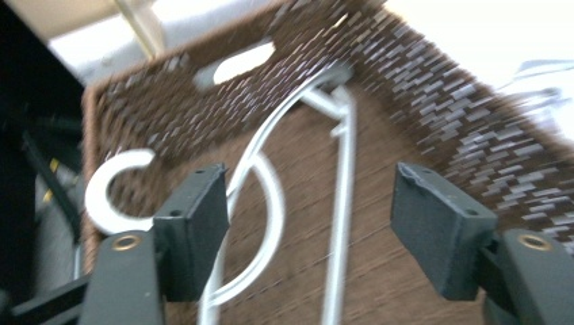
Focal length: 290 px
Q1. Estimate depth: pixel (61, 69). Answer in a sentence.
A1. It's roughly 95.3 cm from the lens.

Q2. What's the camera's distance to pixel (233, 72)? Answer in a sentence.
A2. It's 30.2 cm away.

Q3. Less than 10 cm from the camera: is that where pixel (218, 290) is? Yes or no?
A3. no

